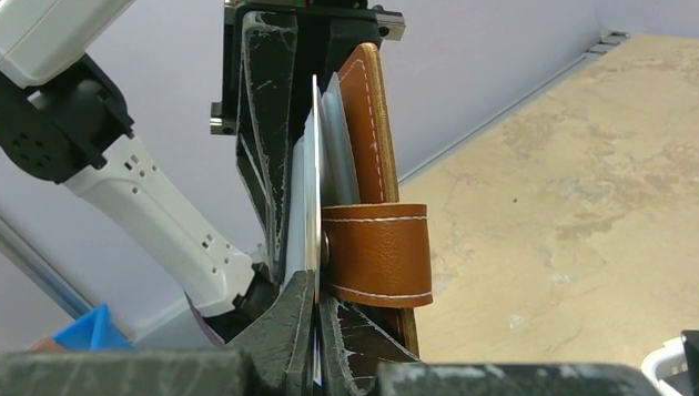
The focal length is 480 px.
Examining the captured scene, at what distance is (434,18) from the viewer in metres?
0.80

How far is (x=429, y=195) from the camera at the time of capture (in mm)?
743

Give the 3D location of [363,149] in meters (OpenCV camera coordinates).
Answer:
(0.003, -0.013, 0.127)

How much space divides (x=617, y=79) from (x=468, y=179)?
0.929 feet

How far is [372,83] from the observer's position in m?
0.13

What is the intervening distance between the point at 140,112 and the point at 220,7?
0.19 m

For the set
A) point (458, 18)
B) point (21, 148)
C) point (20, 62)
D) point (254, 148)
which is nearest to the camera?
point (254, 148)

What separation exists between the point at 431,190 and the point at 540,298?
0.917ft

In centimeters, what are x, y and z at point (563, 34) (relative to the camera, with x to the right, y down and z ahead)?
(39.2, -30.0, 90.5)

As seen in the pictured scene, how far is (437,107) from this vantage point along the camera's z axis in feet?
2.85

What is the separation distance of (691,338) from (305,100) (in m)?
0.35

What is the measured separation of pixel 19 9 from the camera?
0.31 m

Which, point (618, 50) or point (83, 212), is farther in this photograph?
point (618, 50)

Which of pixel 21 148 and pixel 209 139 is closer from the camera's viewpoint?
pixel 21 148

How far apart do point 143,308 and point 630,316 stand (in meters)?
0.71

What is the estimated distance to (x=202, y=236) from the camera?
0.47m

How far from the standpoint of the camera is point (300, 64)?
0.21 m

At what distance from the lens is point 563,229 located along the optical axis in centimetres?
57.7

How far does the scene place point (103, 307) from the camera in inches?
26.60

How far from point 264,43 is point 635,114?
2.137 ft

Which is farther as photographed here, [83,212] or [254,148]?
[83,212]

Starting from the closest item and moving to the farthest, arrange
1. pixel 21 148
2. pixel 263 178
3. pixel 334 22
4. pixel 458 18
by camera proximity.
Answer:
pixel 334 22
pixel 263 178
pixel 21 148
pixel 458 18

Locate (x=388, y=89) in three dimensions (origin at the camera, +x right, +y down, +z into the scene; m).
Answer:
(0.065, -0.184, 0.820)
